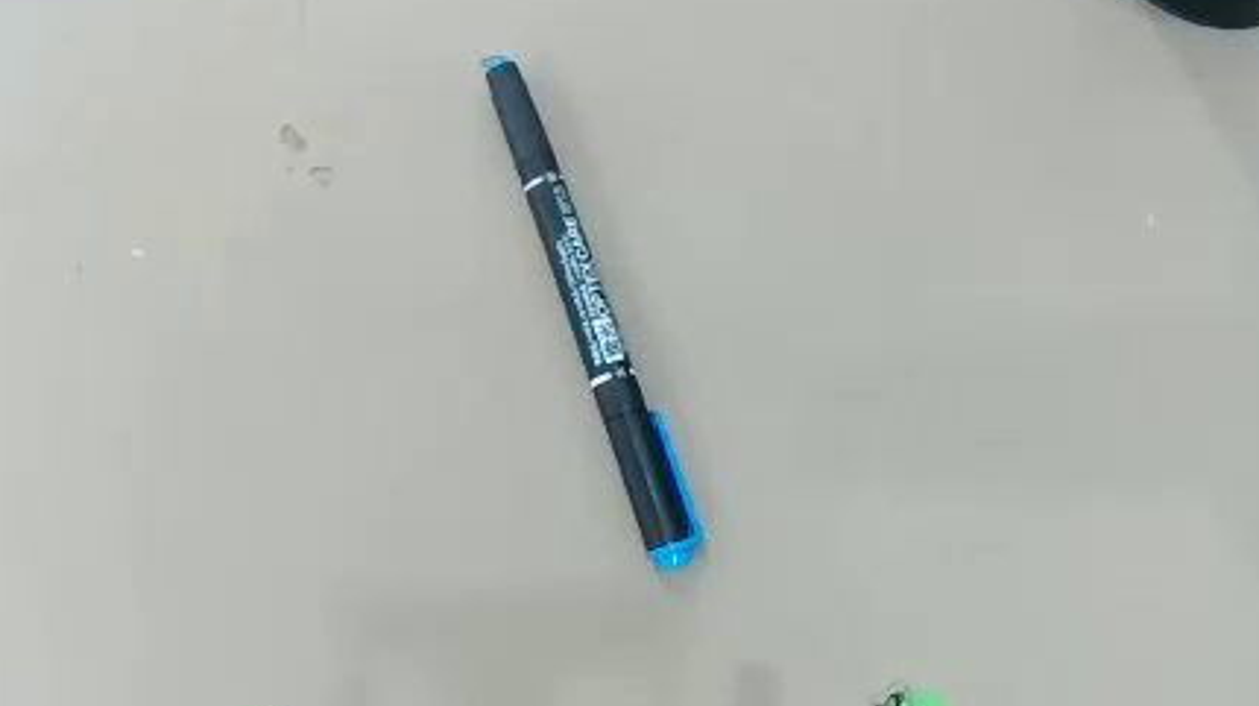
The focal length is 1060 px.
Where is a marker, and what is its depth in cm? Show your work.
Position in the image: (633, 426)
Opposite edges: (509, 59), (682, 564)
Apparent size = √((682 − 509)² + (564 − 59)²) = 534 px
True size ≈ 13.1 cm
Depth = focal length × true size ÷ apparent size = 1060 × 13.1 ÷ 534 = 26.0 cm
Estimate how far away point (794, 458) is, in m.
0.24
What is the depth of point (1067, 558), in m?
0.23
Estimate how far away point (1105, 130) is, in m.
0.24
